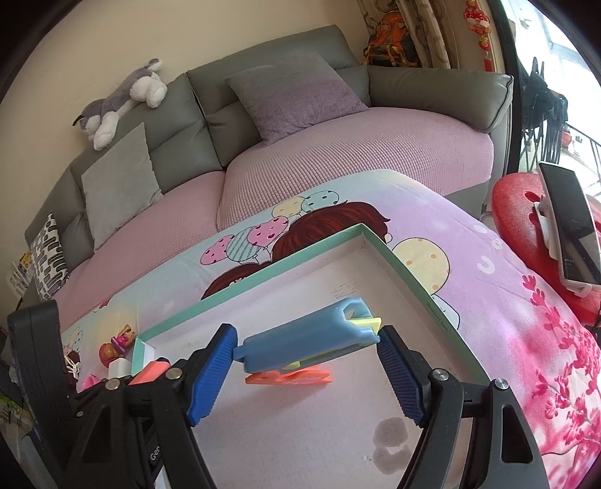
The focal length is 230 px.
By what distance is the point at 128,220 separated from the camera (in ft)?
2.220

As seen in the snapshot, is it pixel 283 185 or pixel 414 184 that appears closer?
pixel 414 184

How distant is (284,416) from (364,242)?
0.175m

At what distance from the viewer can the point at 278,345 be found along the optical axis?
0.100m

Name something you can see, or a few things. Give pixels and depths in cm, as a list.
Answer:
- orange plastic clip (289, 378): 12.7 cm

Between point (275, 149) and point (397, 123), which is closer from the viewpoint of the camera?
point (397, 123)

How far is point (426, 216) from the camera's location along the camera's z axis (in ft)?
0.779

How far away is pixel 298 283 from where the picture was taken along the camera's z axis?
23.0 cm

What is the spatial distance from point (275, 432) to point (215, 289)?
0.186 meters

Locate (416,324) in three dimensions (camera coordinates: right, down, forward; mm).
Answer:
(88, 47, 163)

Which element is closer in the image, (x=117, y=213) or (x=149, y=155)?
(x=117, y=213)

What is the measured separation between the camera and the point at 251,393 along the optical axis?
0.552 feet

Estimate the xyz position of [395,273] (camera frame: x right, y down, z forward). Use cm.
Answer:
(7.7, 0.7, 18.7)

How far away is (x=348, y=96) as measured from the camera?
666 millimetres

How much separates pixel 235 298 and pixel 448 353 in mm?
198

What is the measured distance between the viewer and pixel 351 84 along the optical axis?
0.772 metres

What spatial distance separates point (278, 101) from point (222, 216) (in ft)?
1.572

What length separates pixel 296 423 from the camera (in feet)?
0.468
